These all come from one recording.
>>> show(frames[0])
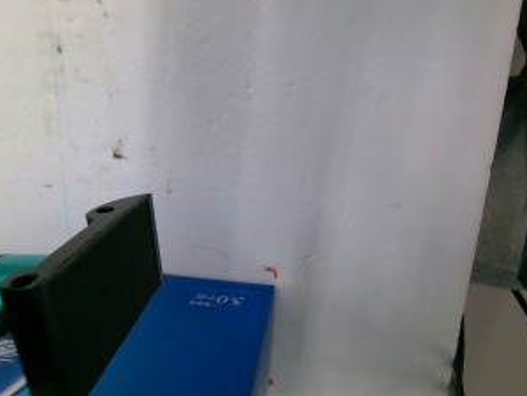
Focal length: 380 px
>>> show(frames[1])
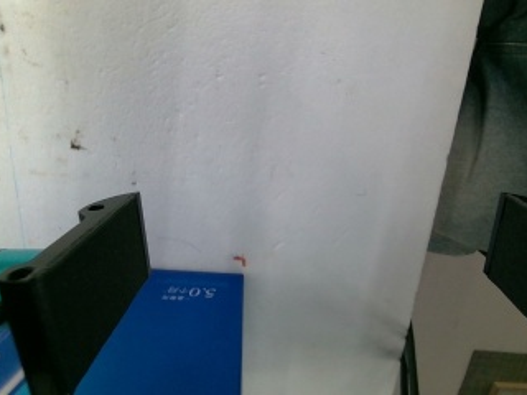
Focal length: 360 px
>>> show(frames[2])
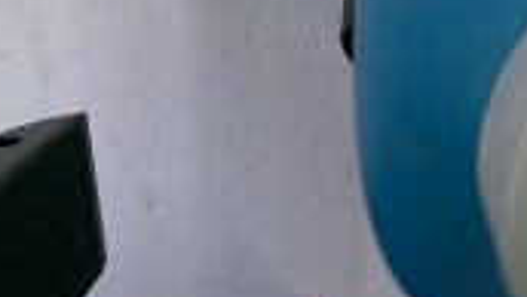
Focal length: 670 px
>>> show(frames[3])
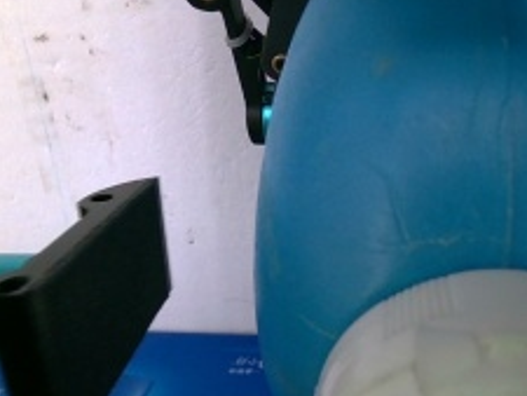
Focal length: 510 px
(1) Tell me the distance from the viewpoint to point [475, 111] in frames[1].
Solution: 0.353 m
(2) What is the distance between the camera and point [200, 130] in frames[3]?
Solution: 0.293 m
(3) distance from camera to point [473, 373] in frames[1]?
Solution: 1.147 m
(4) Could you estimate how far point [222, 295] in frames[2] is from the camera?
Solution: 0.327 m
